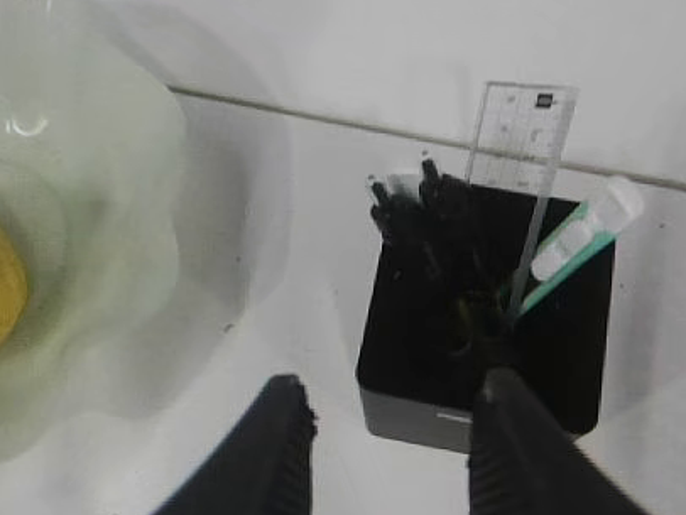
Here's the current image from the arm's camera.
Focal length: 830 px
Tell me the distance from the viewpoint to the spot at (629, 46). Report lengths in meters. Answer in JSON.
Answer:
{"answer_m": 0.399}
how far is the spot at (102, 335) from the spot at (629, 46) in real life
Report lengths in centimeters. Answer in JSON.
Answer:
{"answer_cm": 28.2}
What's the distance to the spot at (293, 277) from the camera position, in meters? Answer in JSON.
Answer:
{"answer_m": 0.374}
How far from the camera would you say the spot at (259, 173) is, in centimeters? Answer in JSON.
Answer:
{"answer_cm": 39.2}
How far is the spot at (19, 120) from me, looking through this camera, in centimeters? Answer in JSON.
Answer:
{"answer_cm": 39.8}
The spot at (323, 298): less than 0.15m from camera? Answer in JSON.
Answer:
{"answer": false}
